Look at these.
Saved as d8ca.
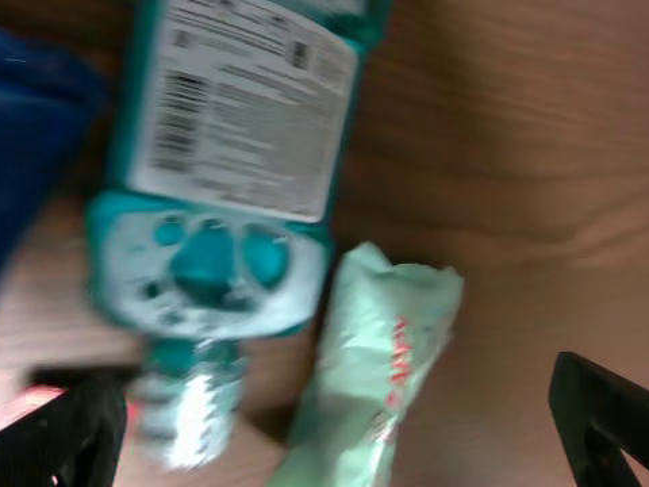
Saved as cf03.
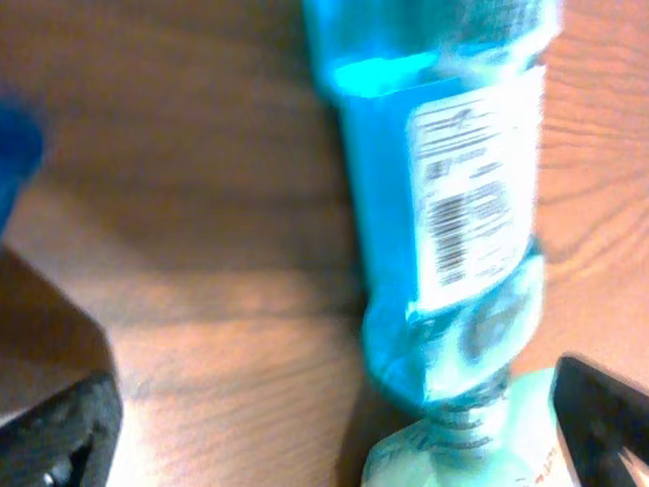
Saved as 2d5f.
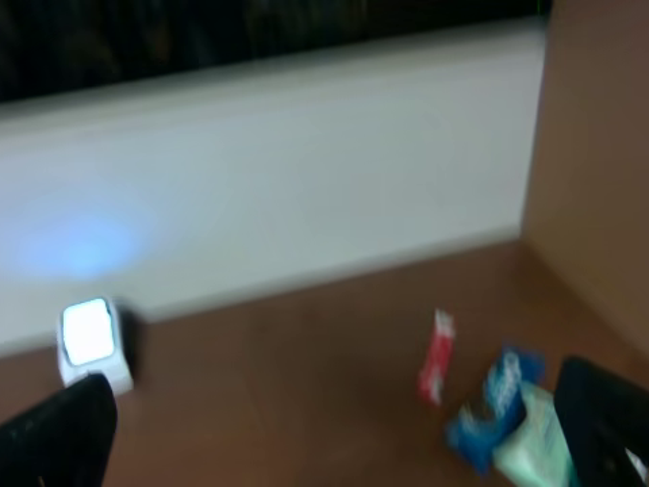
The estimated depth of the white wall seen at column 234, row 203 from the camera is 0.694 m.
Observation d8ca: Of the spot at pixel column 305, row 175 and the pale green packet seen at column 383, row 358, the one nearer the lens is the spot at pixel column 305, row 175.
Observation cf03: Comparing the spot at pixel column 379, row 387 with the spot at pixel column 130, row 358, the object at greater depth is the spot at pixel column 379, row 387.
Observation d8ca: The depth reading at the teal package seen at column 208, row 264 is 0.121 m.
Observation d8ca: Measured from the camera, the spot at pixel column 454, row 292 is 0.198 m away.
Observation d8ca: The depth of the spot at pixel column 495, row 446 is 0.272 m.
